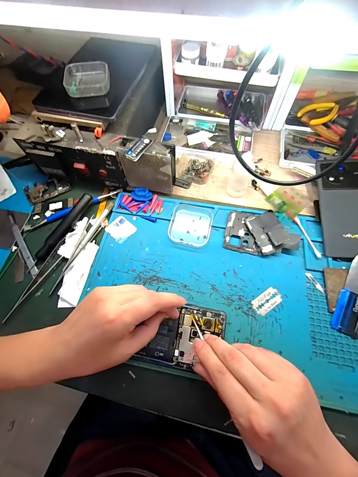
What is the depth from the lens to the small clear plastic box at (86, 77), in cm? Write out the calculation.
Opposite edges: (62, 79), (110, 79)
True size across the line of sight: about 7.1 cm
Apparent size = 110 - 62 = 48 px
Focal length: about 210 px
Distance = focal length * true size / apparent size = 210 * 7.1 / 48 = 31.1 cm
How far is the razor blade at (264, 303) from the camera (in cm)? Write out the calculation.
Opposite edges: (255, 311), (279, 292)
True size across the line of sight: about 4.2 cm
Apparent size = sqrt((279 - 255)^2 + (311 - 292)^2) = 31 px
Distance = focal length * true size / apparent size = 210 * 4.2 / 31 = 28.5 cm
